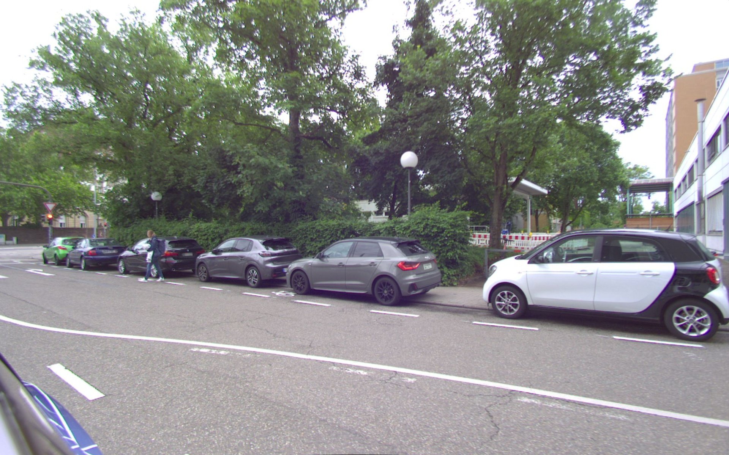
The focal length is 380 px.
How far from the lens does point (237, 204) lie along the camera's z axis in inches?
725

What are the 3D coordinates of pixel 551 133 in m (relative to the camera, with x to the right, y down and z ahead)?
(5.41, -2.54, 10.66)

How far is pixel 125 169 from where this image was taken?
25.6 meters

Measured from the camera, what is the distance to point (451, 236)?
1032 cm

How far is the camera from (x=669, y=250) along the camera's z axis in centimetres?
541

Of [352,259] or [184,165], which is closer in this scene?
[352,259]

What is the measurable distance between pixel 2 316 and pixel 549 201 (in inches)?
1962

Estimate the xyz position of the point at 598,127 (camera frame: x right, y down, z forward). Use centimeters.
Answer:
(774, -308, 1221)

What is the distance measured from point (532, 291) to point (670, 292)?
182 centimetres

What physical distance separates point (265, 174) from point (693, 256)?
39.4 ft

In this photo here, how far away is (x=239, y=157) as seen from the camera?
15.6 metres

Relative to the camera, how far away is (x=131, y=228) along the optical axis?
22.3 metres

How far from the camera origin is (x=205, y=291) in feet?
33.1

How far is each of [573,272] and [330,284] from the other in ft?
16.3

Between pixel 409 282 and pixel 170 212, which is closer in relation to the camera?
pixel 409 282

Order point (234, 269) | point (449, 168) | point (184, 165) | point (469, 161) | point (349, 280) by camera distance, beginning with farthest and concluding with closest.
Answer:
point (184, 165), point (469, 161), point (449, 168), point (234, 269), point (349, 280)

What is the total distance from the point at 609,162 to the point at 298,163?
37.1 meters

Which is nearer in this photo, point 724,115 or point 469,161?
point 469,161

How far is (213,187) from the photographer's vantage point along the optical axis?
54.1ft

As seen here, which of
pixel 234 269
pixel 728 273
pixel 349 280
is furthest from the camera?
pixel 234 269

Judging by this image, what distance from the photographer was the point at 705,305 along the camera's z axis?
5.20 meters

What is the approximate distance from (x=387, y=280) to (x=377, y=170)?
895 cm

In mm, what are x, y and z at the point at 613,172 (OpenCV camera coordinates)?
(25730, -5278, 38372)
